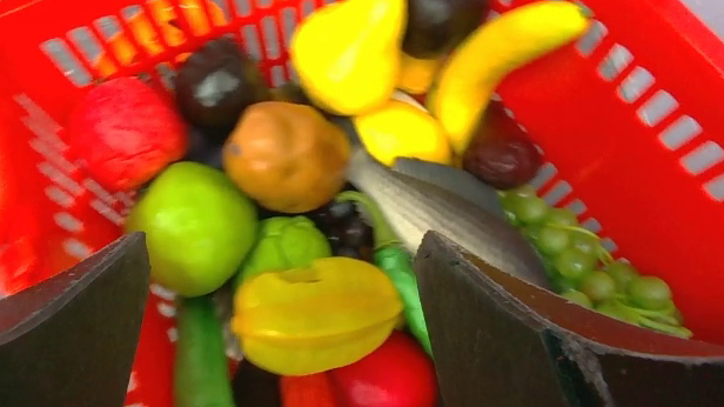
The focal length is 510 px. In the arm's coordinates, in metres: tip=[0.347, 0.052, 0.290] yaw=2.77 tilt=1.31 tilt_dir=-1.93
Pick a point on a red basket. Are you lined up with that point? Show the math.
Red basket: pixel (655, 120)
Where the gripper would land if lowered vertically: (300, 312)
Offset right in the picture ≈ 0.185 m
Offset up in the picture ≈ 0.088 m
Picture right, in the arm's axes = (cos(yaw), sin(yaw)) = (cos(2.77), sin(2.77)) = (-0.932, 0.363)
Picture up, in the arm's axes = (-sin(yaw), cos(yaw)) = (-0.363, -0.932)
Move = offset right * picture right + offset up * picture up = 0.185 * (-0.932, 0.363) + 0.088 * (-0.363, -0.932) = (-0.204, -0.015) m
New position = tip + move = (0.347, 0.052) + (-0.204, -0.015) = (0.143, 0.037) m
Length of the move = sqrt((-0.204)^2 + (-0.015)^2) = 0.205 m
Lined up (within 0.02 m)? 0.205 >= 0.02, so no
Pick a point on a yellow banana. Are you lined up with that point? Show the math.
Yellow banana: pixel (544, 24)
Where the gripper would land if lowered vertically: (300, 312)
Offset right in the picture ≈ 0.132 m
Offset up in the picture ≈ 0.137 m
Picture right, in the arm's axes = (cos(yaw), sin(yaw)) = (cos(2.77), sin(2.77)) = (-0.932, 0.363)
Picture up, in the arm's axes = (-sin(yaw), cos(yaw)) = (-0.363, -0.932)
Move = offset right * picture right + offset up * picture up = 0.132 * (-0.932, 0.363) + 0.137 * (-0.363, -0.932) = (-0.173, -0.080) m
New position = tip + move = (0.347, 0.052) + (-0.173, -0.080) = (0.174, -0.028) m
Length of the move = sqrt((-0.173)^2 + (-0.080)^2) = 0.191 m
Lined up (within 0.02 m)? 0.191 >= 0.02, so no
